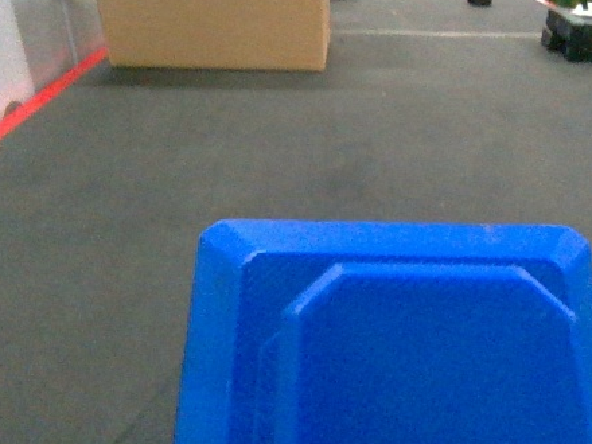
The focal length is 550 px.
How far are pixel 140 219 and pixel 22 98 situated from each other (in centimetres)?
53.0

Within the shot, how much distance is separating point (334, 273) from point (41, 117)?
1001 millimetres

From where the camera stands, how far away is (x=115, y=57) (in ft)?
3.810

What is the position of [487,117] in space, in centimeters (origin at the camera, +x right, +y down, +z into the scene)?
(33.2, -18.1, 92.4)

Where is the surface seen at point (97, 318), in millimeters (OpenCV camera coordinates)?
(-182, 89, 511)

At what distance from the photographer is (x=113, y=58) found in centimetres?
116.4

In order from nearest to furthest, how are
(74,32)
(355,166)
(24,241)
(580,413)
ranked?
(580,413)
(24,241)
(355,166)
(74,32)

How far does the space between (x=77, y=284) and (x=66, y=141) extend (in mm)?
377

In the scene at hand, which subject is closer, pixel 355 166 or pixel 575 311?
pixel 575 311

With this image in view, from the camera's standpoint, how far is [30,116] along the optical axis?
3.110 feet

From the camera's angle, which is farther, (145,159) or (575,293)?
(145,159)

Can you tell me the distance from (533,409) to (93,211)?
26.39 inches

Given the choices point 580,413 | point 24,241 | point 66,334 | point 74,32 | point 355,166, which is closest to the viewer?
point 580,413

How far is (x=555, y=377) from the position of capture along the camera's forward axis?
0.205 feet

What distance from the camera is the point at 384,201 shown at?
2.236 feet

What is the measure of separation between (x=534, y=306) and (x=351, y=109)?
0.923 meters

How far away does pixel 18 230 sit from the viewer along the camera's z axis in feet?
2.103

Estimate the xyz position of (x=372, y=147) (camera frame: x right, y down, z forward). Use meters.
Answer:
(0.116, -0.114, 0.821)

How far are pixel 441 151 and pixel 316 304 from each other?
2.570 feet

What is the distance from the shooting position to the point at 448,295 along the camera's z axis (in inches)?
2.46

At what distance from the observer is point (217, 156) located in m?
0.800

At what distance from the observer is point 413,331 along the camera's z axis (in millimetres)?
63

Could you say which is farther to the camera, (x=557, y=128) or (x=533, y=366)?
(x=557, y=128)
